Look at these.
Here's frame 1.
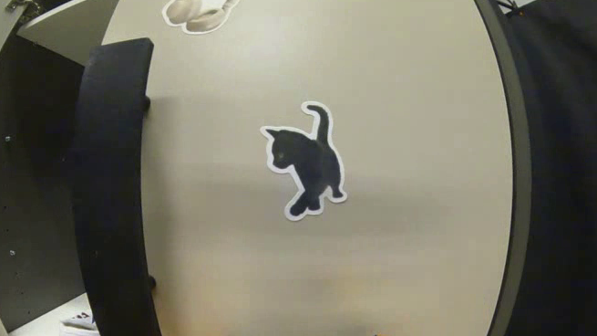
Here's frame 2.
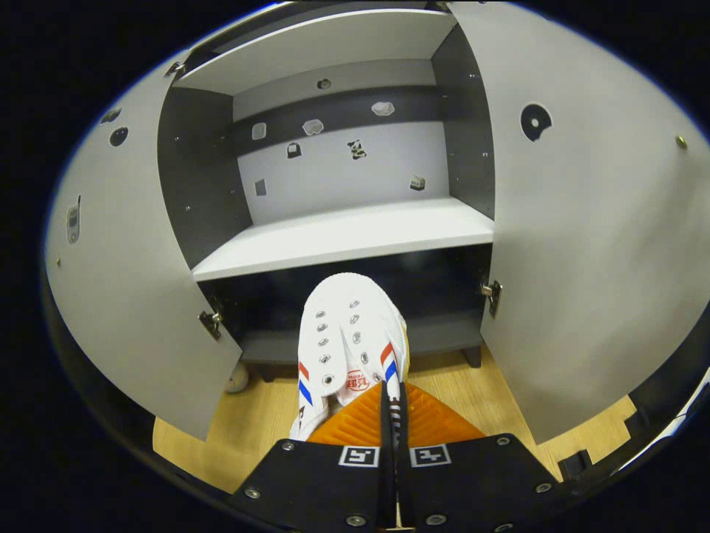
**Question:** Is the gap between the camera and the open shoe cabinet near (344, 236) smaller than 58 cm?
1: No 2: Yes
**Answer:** 2: Yes

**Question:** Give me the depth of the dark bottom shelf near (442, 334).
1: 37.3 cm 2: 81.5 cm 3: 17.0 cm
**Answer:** 1: 37.3 cm

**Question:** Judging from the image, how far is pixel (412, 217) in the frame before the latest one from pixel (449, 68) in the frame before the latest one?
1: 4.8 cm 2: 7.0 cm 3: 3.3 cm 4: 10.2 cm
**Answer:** 4: 10.2 cm

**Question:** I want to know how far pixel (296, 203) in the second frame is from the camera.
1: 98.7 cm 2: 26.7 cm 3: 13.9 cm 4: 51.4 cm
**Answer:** 4: 51.4 cm

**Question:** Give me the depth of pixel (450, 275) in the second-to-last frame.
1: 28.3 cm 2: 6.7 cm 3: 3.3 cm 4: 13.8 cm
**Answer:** 4: 13.8 cm

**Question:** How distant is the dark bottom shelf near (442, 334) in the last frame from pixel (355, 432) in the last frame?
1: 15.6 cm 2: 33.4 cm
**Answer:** 2: 33.4 cm

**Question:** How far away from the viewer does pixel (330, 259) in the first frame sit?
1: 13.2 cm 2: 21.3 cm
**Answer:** 1: 13.2 cm

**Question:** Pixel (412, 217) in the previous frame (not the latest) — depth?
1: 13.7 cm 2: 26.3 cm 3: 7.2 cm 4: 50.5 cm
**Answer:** 1: 13.7 cm

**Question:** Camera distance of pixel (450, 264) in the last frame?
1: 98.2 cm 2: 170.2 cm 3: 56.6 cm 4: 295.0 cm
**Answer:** 3: 56.6 cm

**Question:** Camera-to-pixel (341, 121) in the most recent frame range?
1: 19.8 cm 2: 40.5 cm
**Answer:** 2: 40.5 cm

